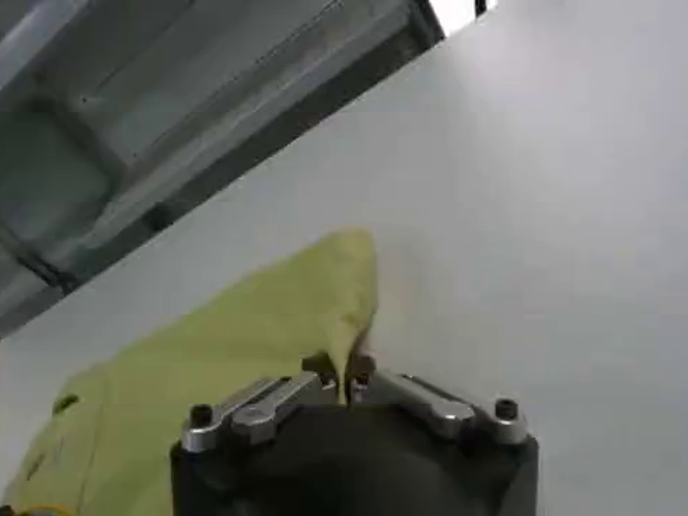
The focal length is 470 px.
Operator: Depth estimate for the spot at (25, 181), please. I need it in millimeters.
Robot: roughly 1057 millimetres
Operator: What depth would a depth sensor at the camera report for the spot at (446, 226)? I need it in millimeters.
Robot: roughly 247 millimetres
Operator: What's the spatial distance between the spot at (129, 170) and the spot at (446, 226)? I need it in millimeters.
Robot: roughly 1224 millimetres
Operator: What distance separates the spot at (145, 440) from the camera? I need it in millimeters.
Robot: roughly 264 millimetres
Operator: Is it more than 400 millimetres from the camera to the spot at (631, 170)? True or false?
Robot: false
